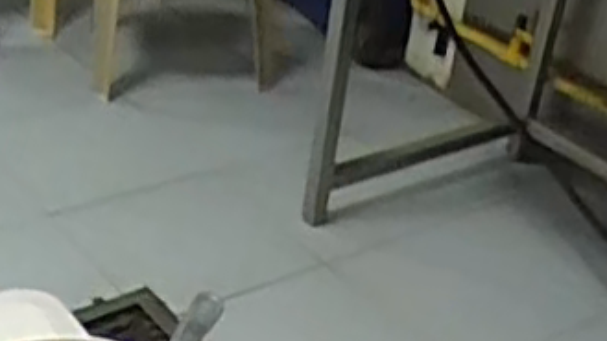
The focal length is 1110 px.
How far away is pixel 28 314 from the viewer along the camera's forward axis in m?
0.864

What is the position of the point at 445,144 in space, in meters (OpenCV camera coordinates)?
(0.360, -0.065, 2.814)

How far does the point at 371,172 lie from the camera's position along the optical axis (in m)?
2.716

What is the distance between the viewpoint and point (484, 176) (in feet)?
9.131

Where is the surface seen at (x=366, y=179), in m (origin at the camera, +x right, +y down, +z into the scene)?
(0.152, 0.023, 2.687)

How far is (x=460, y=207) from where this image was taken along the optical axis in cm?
274.6

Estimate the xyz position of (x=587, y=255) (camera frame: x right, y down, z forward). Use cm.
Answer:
(64.7, 19.3, 251.4)

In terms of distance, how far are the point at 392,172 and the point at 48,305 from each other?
1893 mm

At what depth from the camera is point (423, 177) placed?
8.981ft

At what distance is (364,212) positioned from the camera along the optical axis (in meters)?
2.755

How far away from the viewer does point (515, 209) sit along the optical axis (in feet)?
8.943

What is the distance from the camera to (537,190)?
2.728 m

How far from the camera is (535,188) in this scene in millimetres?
2768
